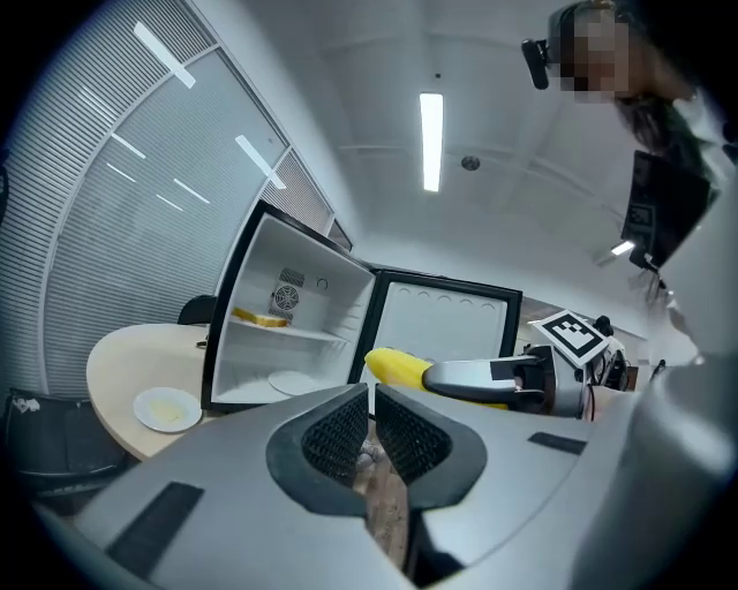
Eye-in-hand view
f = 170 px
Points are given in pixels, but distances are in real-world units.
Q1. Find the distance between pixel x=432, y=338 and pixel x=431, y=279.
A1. About 16.5 centimeters.

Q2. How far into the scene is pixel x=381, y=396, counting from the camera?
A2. About 9.8 centimeters.

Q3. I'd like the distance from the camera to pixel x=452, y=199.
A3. About 283.4 centimeters.

